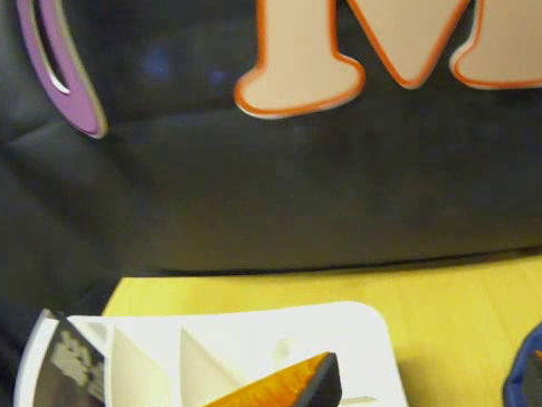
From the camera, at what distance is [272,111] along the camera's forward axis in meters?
0.338

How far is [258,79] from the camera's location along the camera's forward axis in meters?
0.318

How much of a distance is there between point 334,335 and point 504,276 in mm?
337

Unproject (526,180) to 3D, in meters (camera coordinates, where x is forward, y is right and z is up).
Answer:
(0.344, 0.299, 0.035)

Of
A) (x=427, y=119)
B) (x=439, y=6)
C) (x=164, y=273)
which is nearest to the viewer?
(x=439, y=6)

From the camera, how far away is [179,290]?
0.545 m

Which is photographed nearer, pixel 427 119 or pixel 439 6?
pixel 439 6

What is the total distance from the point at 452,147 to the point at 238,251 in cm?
31.2

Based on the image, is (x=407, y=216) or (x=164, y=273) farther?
(x=164, y=273)

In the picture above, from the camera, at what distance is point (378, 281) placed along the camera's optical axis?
47.4cm

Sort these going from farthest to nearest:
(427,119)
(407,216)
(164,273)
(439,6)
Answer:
(164,273), (407,216), (427,119), (439,6)

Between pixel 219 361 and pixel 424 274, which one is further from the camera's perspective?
pixel 424 274

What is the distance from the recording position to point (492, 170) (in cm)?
34.5

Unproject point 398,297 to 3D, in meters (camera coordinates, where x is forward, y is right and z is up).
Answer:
(0.442, 0.164, -0.146)

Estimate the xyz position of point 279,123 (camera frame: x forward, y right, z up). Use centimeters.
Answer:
(34.7, 0.5, 8.7)

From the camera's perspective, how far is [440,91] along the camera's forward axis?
0.971 feet

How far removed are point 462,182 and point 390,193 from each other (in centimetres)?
8.5

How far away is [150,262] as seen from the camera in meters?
0.529

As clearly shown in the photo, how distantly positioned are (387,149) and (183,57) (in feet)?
0.770

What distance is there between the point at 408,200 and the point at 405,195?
1.0 centimetres

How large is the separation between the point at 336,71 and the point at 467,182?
0.210m

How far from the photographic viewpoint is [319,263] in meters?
0.489

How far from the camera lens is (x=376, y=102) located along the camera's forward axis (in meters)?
0.317
